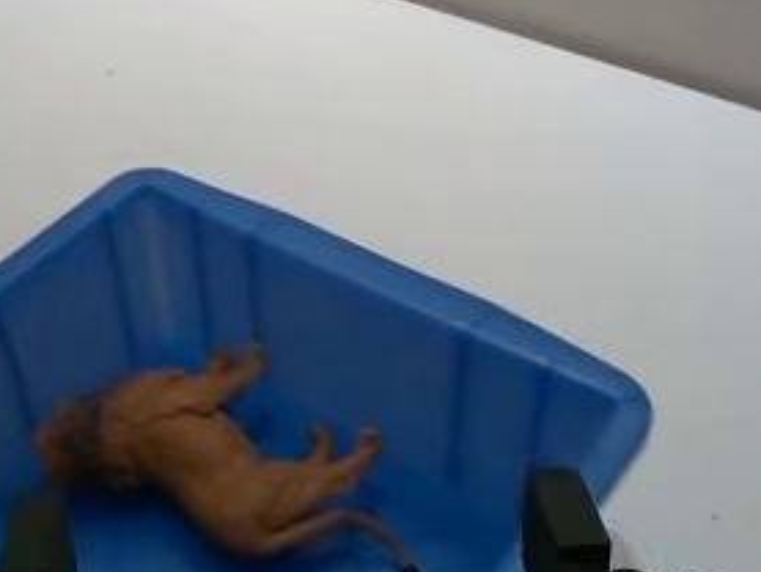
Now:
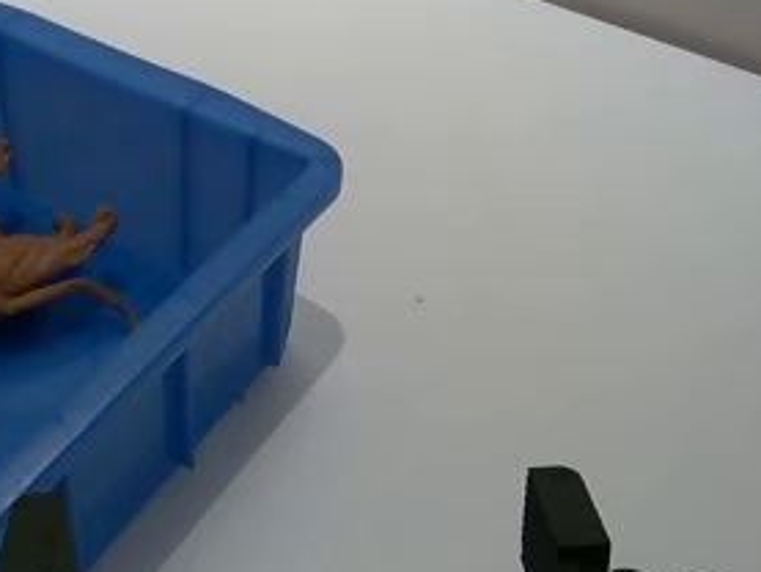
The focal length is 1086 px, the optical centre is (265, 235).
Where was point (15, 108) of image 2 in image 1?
[266, 311]
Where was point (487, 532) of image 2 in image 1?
out of view
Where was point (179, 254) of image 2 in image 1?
[449, 472]
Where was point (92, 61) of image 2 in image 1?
[355, 273]
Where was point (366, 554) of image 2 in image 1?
out of view
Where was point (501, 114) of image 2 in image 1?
out of view
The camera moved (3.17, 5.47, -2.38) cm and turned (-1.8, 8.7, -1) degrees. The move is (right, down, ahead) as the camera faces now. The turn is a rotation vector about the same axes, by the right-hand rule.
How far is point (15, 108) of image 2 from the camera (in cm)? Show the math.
Match in image 1: (266, 311)
Lens distortion: small
Without the rotation = (266, 311) rotated by (1.8, -8.7, 1) degrees = (99, 276)
Disparity in y = 276 - 108 = 168 px
Pixels from centre = 276 - 235 = 41 px
Depth = (focal length * move down - pixels from centre * move ahead) / disparity = (1086 * 5.47 - 41 * (-2.38)) / 168 = (5940.42 - (-97.58)) / 168 = 6038 / 168 = 35.9 cm
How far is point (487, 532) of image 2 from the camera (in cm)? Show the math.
Match in image 1: out of view, so can't triangulate
Estimated depth: about 30.2 cm
